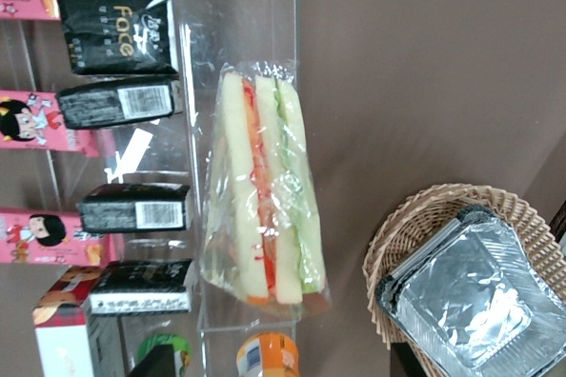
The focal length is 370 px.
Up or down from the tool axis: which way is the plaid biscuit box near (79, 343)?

down

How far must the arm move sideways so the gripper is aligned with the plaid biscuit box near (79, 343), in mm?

194 mm left

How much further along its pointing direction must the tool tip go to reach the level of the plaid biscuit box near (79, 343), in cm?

15.7 cm

